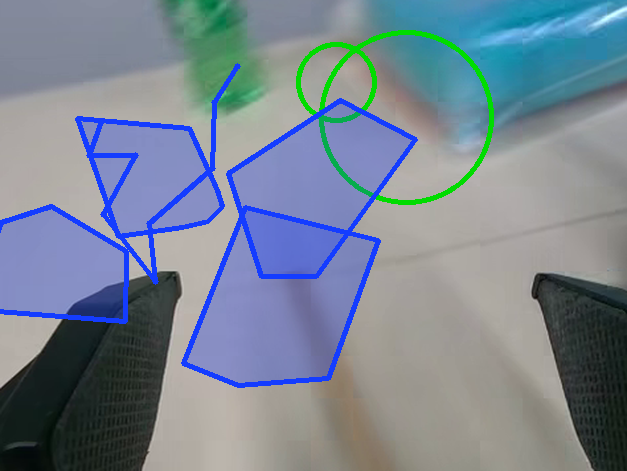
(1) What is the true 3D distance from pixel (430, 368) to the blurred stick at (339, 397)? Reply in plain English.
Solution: Just about 1.5 inches.
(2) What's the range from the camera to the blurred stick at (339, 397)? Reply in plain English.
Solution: Depth: 8.1 inches.
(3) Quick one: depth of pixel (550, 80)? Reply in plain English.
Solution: Roughly 12.5 inches.
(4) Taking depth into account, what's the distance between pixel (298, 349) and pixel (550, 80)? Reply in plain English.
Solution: About 9.0 inches apart.
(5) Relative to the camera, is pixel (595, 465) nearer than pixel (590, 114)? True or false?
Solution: True
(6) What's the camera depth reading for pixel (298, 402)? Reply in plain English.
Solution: Approximately 8.1 inches.
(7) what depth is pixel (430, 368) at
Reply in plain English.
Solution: 8.3 inches, roughly.
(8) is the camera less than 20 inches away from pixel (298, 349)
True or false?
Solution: True
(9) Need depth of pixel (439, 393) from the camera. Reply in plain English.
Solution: It's roughly 7.9 inches from the lens.
